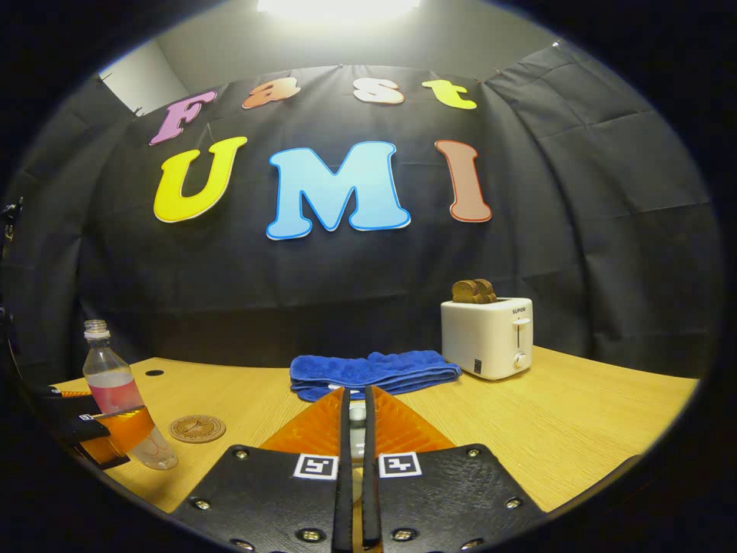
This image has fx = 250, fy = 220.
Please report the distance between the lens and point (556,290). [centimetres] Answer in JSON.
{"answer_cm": 57.2}
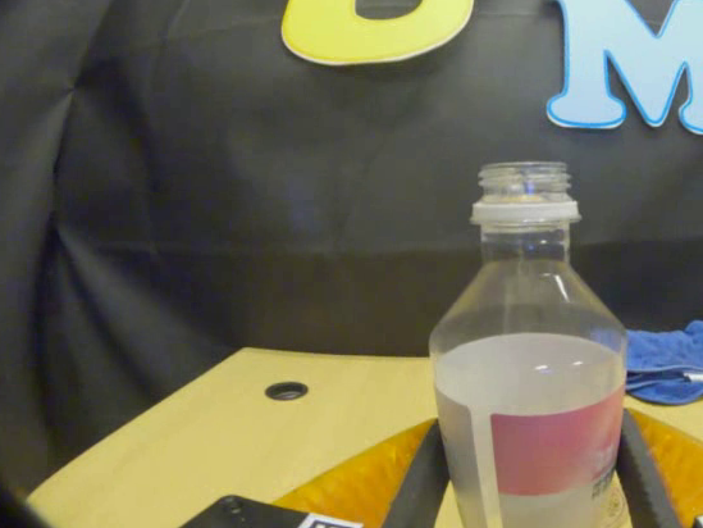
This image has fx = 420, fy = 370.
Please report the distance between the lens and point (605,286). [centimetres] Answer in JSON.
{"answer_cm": 49.5}
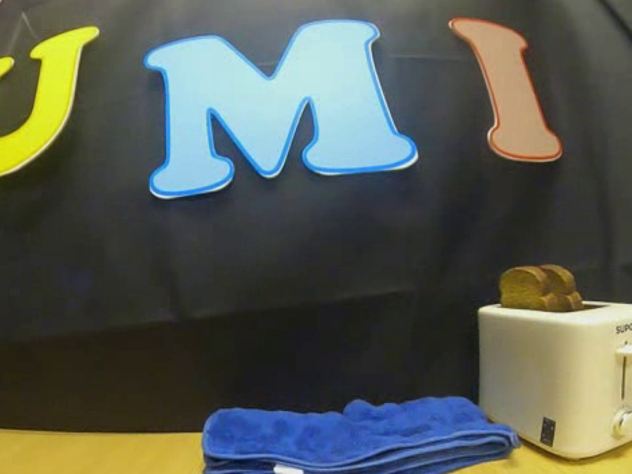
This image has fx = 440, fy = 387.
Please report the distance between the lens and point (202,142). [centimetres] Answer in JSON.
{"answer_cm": 63.8}
